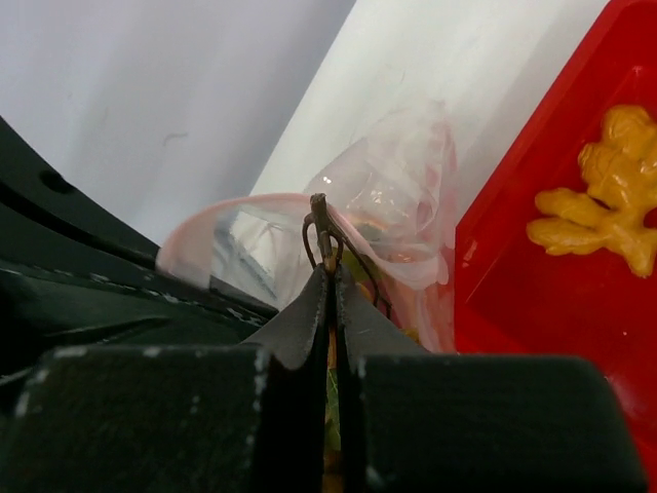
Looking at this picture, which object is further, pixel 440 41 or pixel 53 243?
pixel 440 41

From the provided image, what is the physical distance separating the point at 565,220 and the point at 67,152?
552mm

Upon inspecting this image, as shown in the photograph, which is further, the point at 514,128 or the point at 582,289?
the point at 514,128

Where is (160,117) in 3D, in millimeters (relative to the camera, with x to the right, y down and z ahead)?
(-230, -155, 537)

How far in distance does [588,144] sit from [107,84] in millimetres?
517

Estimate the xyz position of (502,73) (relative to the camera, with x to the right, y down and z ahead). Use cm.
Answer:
(17.6, -16.5, 41.6)

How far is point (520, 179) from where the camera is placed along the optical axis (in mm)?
326

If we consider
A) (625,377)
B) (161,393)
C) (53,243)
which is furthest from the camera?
(625,377)

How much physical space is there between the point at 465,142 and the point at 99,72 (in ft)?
1.401

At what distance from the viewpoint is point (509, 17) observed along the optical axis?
0.425 meters

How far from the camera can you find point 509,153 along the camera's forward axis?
31.5 centimetres

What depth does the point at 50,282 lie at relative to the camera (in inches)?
4.01

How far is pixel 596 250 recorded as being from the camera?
32.5 centimetres

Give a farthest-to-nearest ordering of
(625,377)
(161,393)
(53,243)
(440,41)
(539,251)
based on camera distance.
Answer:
(440,41) > (539,251) > (625,377) > (53,243) > (161,393)

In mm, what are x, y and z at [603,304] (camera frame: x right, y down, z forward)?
(215, 57, 314)

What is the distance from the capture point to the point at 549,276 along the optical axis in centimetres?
34.2

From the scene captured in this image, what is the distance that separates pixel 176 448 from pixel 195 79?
579 millimetres

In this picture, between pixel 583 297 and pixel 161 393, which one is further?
pixel 583 297

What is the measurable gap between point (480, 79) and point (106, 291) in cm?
43.0

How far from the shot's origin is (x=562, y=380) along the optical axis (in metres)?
0.036

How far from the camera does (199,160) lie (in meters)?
0.601

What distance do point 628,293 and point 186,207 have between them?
567 mm

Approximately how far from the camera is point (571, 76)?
303 mm
